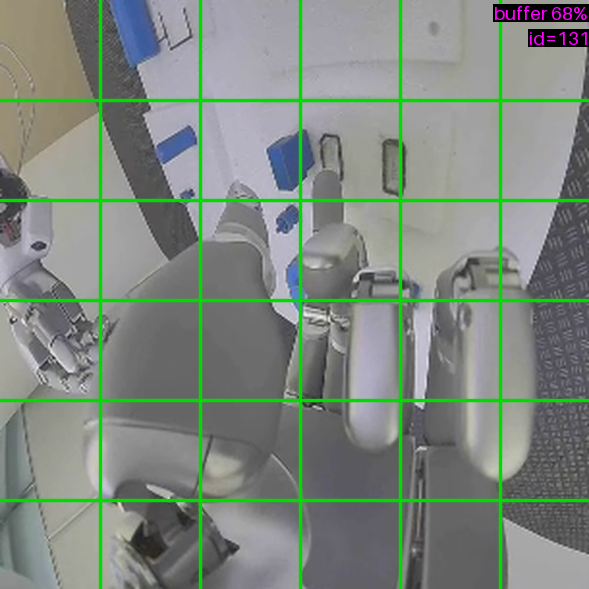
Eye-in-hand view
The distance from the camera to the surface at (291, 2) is 9.4 centimetres.
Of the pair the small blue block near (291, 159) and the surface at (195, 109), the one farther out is the surface at (195, 109).
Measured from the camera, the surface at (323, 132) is 13.0 centimetres away.
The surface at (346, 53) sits 9.6 centimetres from the camera.
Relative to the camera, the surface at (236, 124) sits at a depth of 18.0 centimetres.
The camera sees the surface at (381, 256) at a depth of 16.1 centimetres.
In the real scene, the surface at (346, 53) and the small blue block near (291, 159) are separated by 5.3 centimetres, point to point.
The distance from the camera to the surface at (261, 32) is 11.3 centimetres.
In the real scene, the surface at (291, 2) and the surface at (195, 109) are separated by 12.4 centimetres, point to point.
